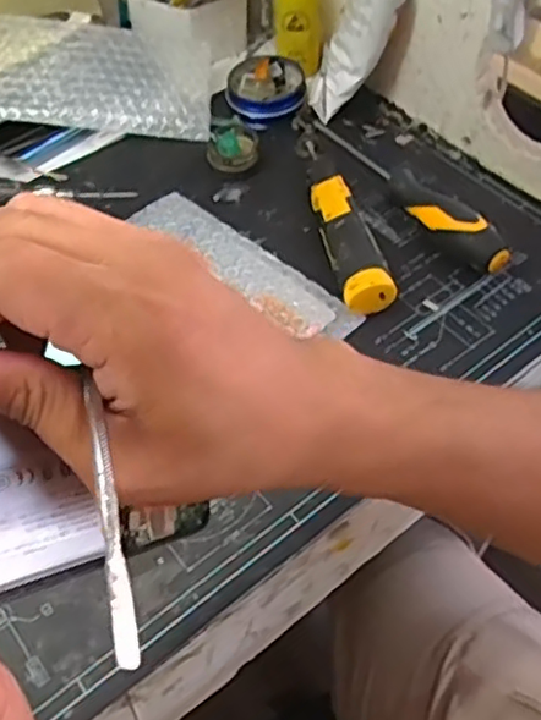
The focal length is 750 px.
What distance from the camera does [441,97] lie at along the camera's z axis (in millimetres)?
554

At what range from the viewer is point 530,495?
296mm

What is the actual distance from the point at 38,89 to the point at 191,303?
39.6cm

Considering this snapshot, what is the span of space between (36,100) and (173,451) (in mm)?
404

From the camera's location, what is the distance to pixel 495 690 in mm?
539

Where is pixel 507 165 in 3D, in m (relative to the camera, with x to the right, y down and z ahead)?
(0.172, -0.142, 0.545)

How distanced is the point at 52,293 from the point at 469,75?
0.42 m

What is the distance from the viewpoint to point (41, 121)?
1.755 feet

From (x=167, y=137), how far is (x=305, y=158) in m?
0.11

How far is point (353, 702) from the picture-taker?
0.62m

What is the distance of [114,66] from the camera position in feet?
1.82

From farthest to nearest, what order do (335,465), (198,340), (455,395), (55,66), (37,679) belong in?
(55,66) → (37,679) → (455,395) → (335,465) → (198,340)

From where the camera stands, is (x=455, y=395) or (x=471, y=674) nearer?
(x=455, y=395)

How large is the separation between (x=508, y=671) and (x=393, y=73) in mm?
451

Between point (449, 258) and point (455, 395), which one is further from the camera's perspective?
point (449, 258)

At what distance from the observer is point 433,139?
0.57m

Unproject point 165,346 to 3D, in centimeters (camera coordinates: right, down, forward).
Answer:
(-2.9, -0.4, 20.8)

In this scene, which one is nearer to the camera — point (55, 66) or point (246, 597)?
point (246, 597)

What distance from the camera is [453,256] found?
0.50m

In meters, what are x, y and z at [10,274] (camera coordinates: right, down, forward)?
(-0.071, -0.023, 0.201)

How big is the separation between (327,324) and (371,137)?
194 millimetres

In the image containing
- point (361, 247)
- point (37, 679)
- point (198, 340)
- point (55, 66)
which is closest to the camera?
point (198, 340)

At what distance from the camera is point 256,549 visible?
1.278ft
